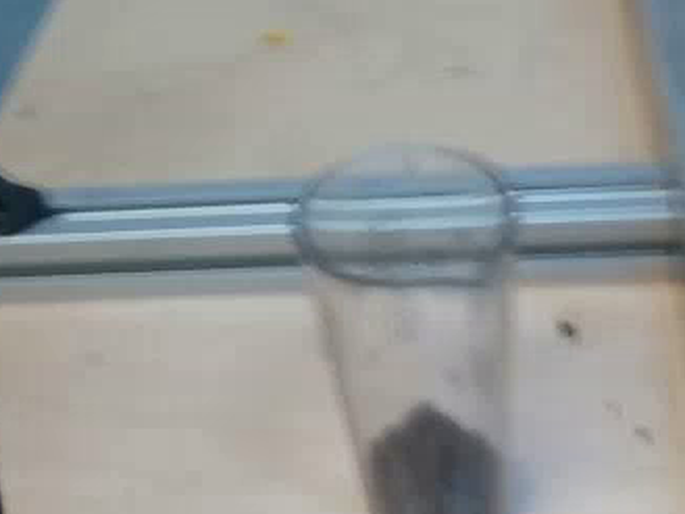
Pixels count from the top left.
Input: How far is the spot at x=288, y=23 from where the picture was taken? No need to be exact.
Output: The spot at x=288, y=23 sits about 23 in away.
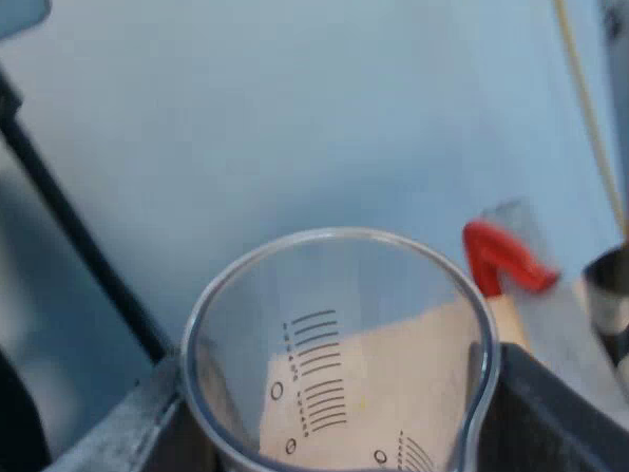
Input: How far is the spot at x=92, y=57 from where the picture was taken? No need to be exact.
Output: The spot at x=92, y=57 sits about 42 in away.
